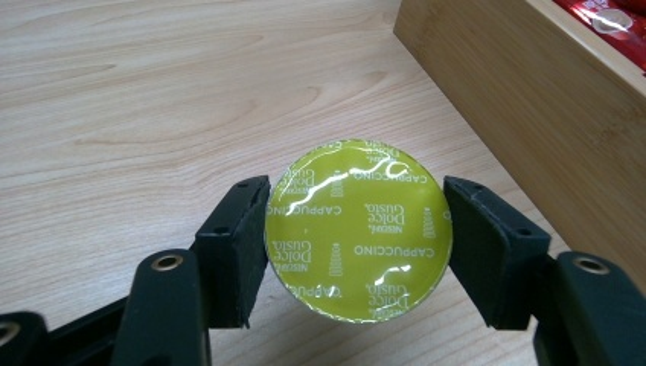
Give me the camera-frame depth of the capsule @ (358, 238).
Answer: 3.1 inches
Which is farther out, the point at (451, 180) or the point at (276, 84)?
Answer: The point at (276, 84)
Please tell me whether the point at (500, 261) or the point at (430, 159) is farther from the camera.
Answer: The point at (430, 159)
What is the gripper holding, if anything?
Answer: A yellow-green cappuccino capsule.
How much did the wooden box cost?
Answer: I can't tell its price from the photo.
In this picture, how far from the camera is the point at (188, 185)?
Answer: 6.6 inches
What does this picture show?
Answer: A black two-fingered gripper has a round yellow-green coffee capsule between its fingers above a light wooden surface, with part of a wooden box and some red packaging at the upper right.
